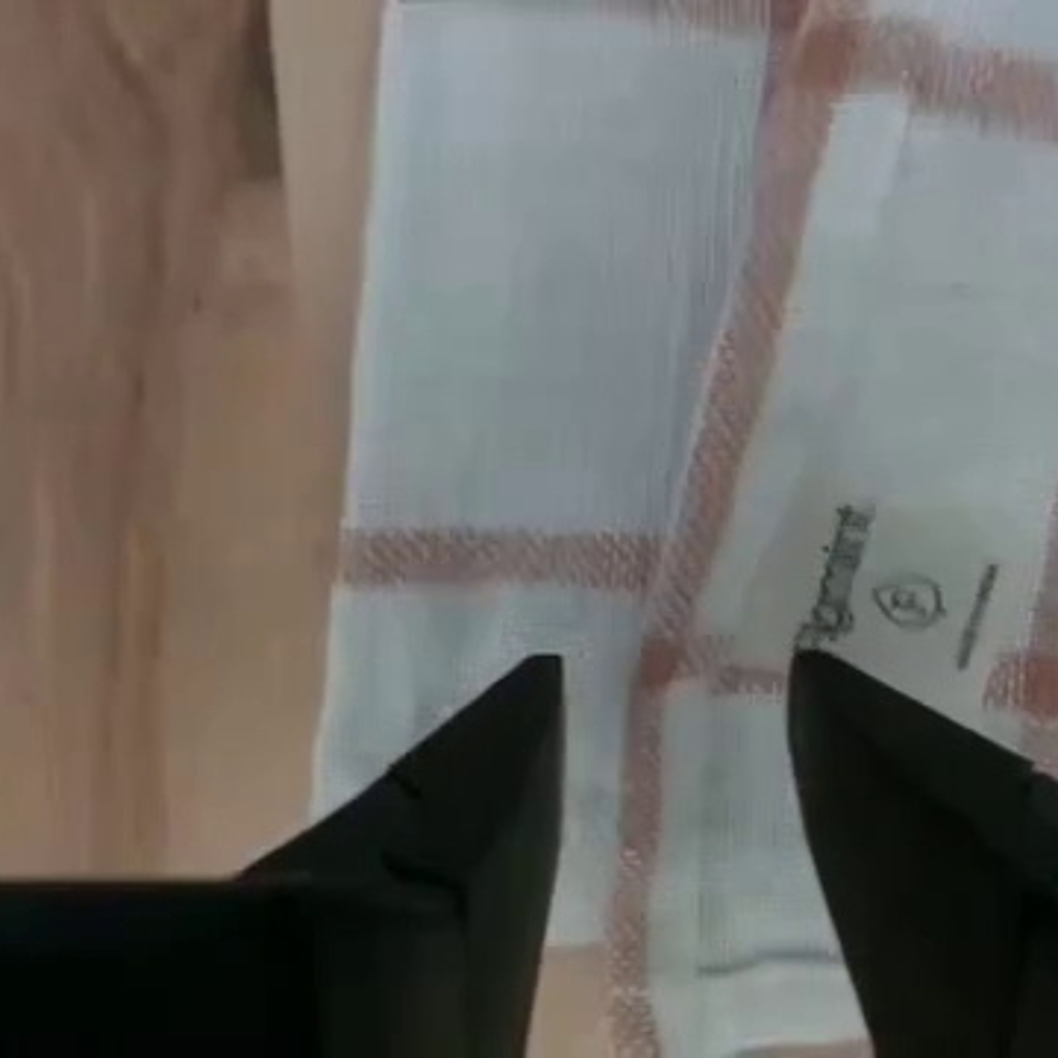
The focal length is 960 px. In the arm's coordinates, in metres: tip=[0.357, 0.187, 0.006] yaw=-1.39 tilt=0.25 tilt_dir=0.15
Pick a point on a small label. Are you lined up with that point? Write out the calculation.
Small label: pixel (877, 589)
Where the gripper would land: (684, 689)
Gap right in the picture ≈ 0.024 m
Gap up in the picture ≈ 0.012 m
Picture right, in the arm's axes = (cos(yaw), sin(yaw)) = (cos(-1.39), sin(-1.39)) = (0.180, -0.984)
Picture up, in the arm's axes = (-sin(yaw), cos(yaw)) = (0.984, 0.180)
Move = gap right · picture right + gap up · picture up = 0.024 · (0.180, -0.984) + 0.012 · (0.984, 0.180) = (0.016, -0.021) m
Goal = tip + move = (0.357, 0.187) + (0.016, -0.021) = (0.373, 0.166) m
Length of the move = √(0.016² + (-0.021)²) = 0.026 m
Lined up (within 0.02 m)? 0.026 ≥ 0.02, so no
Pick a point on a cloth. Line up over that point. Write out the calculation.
Cloth: pixel (1035, 254)
Where the gripper would land: (684, 689)
Gap right in the picture ≈ 0.040 m
Gap up in the picture ≈ 0.052 m
Picture right, in the arm's axes = (cos(yaw), sin(yaw)) = (cos(-1.39), sin(-1.39)) = (0.180, -0.984)
Picture up, in the arm's axes = (-sin(yaw), cos(yaw)) = (0.984, 0.180)
Move = gap right · picture right + gap up · picture up = 0.040 · (0.180, -0.984) + 0.052 · (0.984, 0.180) = (0.058, -0.030) m
Goal = tip + move = (0.357, 0.187) + (0.058, -0.030) = (0.415, 0.157) m
Length of the move = √(0.058² + (-0.030)²) = 0.065 m
Lined up already (within 0.02 m)? 0.065 ≥ 0.02, so no
